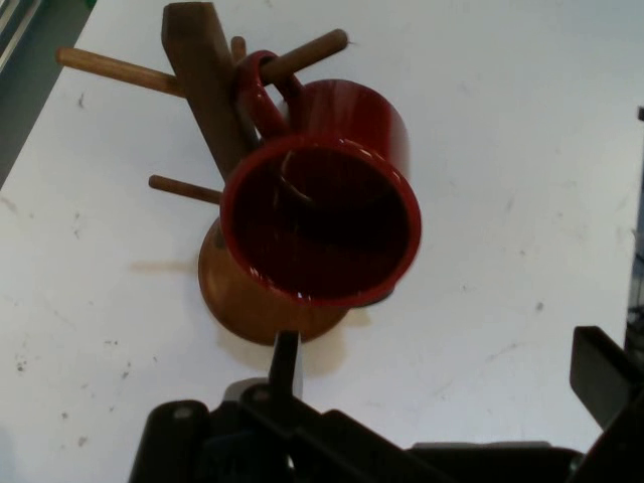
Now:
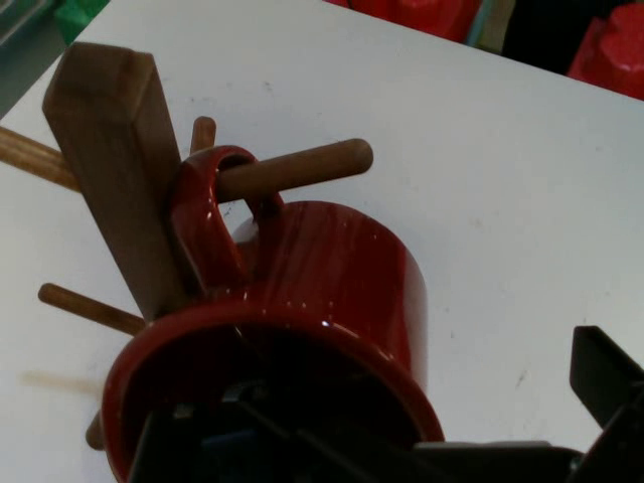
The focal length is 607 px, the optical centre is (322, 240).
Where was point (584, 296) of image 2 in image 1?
[556, 136]
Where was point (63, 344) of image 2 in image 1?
[153, 239]
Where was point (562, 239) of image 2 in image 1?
[535, 93]
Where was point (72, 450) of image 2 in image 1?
[178, 311]
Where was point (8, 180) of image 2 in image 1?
[77, 123]
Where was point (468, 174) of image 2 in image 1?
[451, 51]
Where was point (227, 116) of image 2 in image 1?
[240, 37]
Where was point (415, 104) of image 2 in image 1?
out of view
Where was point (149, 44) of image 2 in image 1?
out of view
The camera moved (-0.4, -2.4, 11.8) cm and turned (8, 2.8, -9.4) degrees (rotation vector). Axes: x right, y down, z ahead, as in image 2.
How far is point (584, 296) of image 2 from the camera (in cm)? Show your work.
Same point in image 1: (556, 136)
Lens distortion: small
With the camera's turn undone = (556, 136) rotated by (-8, -2.8, 9.4) degrees = (527, 258)
Shift in x = 527 - 584 = -57 px
Pixels from centre = 527 - 322 = 205 px
Depth = (focal length * move right - pixels from centre * move ahead) / shift = (607 * (-0.4) - 205 * 11.8) / (-57) = (-242.8 - 2419) / (-57) = -2661.8 / (-57) = 46.7 cm
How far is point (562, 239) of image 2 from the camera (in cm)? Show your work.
Same point in image 1: (535, 93)
Lens distortion: small
With the camera's turn undone = (535, 93) rotated by (-8, -2.8, 9.4) degrees = (512, 214)
Shift in x = 512 - 562 = -50 px
Pixels from centre = 512 - 322 = 190 px
Depth = (focal length * move right - pixels from centre * move ahead) / shift = (607 * (-0.4) - 190 * 11.8) / (-50) = (-242.8 - 2242) / (-50) = -2484.8 / (-50) = 49.7 cm
